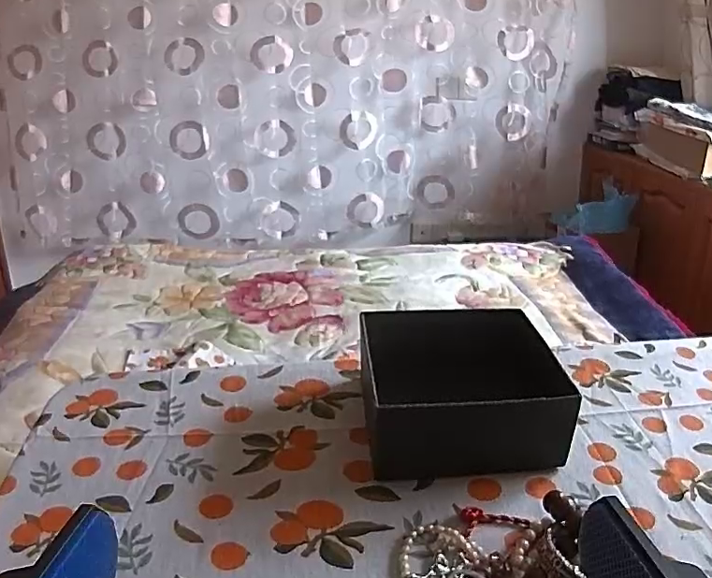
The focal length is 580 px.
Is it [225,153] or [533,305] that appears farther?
[225,153]

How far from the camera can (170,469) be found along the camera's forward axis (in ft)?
1.138

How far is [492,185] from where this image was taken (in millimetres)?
2278

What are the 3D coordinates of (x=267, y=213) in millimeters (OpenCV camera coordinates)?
(-345, -296, 2221)

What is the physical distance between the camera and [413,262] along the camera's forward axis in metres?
1.450

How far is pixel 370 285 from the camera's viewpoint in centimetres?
133.5

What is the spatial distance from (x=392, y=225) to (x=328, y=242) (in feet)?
0.867

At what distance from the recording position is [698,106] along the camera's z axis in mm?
1887

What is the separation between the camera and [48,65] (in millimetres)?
1858

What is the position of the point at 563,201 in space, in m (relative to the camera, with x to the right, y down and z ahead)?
(0.889, -0.388, 2.350)

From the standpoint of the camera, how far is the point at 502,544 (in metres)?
0.288

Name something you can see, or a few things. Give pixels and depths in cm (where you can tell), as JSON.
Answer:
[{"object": "black box", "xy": [468, 392]}, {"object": "floral bed", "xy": [257, 289], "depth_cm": 131.3}]

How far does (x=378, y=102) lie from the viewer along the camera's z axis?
2126 millimetres

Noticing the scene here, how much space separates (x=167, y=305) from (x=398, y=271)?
550 millimetres

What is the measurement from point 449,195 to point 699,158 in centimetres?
100.3

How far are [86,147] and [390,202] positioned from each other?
1219 mm

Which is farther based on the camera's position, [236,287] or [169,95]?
[169,95]

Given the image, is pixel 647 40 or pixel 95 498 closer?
pixel 95 498
